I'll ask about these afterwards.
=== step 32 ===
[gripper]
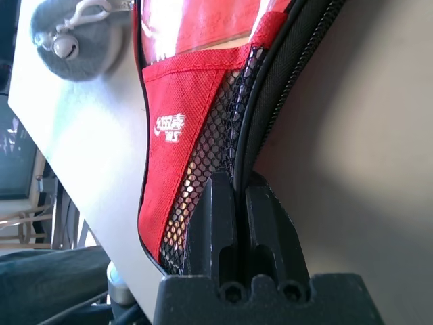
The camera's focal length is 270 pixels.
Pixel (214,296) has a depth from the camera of 54 mm.
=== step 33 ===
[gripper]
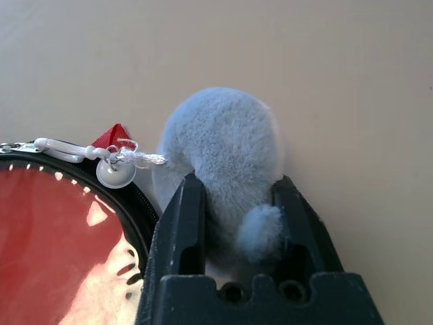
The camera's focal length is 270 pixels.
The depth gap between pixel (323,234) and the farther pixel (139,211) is 55 mm.
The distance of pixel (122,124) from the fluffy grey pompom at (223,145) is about 88 mm.
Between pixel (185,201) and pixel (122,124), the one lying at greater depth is pixel (122,124).
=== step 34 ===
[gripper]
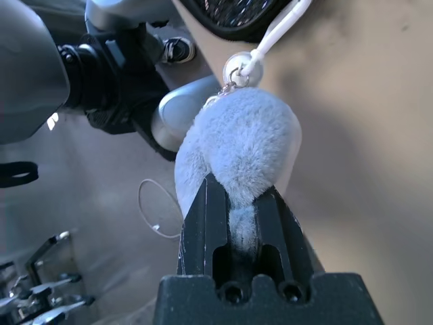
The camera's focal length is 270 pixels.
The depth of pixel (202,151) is 110 mm.
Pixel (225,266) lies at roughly 79 mm from the camera.
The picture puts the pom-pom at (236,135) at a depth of 103 mm.
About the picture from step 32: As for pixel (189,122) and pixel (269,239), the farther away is pixel (189,122).
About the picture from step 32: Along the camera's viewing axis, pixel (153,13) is 177 mm out.
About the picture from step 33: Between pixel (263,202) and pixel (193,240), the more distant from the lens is pixel (263,202).
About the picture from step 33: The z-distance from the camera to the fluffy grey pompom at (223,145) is 111 mm.
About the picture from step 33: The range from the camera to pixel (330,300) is 57 mm.
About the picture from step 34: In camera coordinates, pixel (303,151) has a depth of 154 mm.
